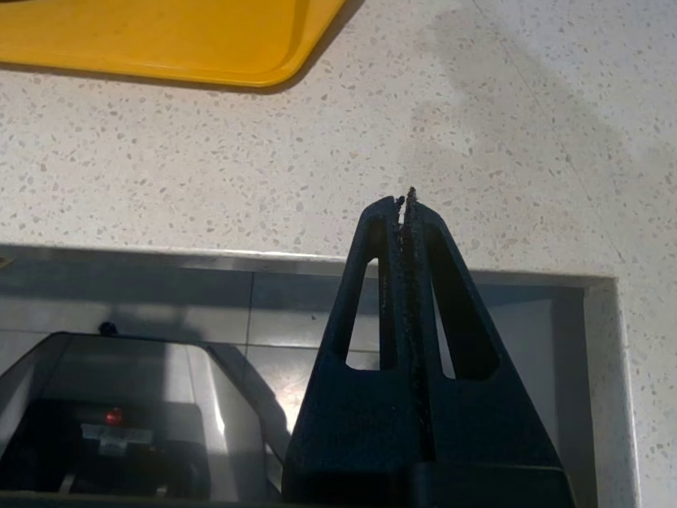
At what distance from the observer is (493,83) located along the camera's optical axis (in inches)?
11.66

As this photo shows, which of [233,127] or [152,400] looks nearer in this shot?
[233,127]

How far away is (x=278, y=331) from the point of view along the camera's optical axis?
1130 millimetres

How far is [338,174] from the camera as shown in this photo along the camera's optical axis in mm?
281

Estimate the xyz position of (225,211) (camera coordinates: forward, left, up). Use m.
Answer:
(0.275, 0.060, 0.022)

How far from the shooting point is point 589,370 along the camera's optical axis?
0.286m

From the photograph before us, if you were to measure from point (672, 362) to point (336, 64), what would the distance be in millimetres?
241

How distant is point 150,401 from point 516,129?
2.474ft

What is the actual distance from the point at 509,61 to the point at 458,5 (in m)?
0.047

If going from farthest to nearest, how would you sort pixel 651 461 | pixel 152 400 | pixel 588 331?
pixel 152 400 → pixel 588 331 → pixel 651 461

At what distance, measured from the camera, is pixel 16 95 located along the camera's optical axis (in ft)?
0.950

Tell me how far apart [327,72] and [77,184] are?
149mm

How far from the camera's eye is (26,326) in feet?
3.662

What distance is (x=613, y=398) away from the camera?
26.9 cm

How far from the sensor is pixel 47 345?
87.0cm

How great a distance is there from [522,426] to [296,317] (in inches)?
42.41

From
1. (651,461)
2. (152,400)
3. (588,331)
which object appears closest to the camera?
(651,461)

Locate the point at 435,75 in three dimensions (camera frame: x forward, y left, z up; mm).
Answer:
(296, -55, 102)

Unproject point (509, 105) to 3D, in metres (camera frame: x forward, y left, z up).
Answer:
(0.293, -0.098, 0.085)

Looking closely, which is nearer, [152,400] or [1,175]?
[1,175]

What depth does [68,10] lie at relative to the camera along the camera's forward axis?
0.302 metres

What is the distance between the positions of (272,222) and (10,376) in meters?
0.800
